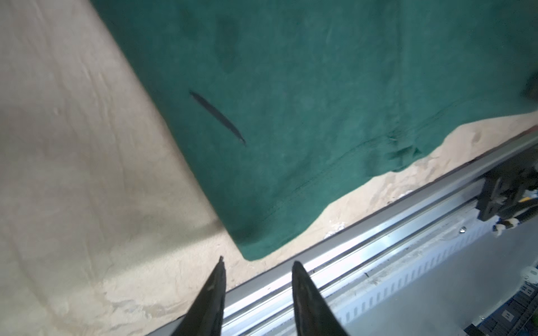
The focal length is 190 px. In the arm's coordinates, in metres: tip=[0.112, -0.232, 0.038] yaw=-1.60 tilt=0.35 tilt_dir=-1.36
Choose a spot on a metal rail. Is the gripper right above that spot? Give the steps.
Metal rail: pixel (378, 226)
Going straight down, the gripper lands at: (243, 234)
Offset right in the image ≈ 0.131 m
Offset up in the image ≈ -0.036 m (as if seen from straight overhead; perspective puts the point's pixel above the landing spot)
Image right, in the arm's axes = (cos(yaw), sin(yaw)) = (cos(-1.60), sin(-1.60)) = (-0.029, -1.000)
Image up, in the arm's axes = (-sin(yaw), cos(yaw)) = (1.000, -0.029)
Move = offset right × image right + offset up × image up = 0.131 × (-0.029, -1.000) + (-0.036) × (1.000, -0.029) = (-0.040, -0.130) m
New position = tip + move = (0.112, -0.232) + (-0.040, -0.130) = (0.072, -0.362) m
Distance to move = √((-0.040)² + (-0.130)²) = 0.136 m
Lined up (within 0.02 m)? 0.136 ≥ 0.02, so no
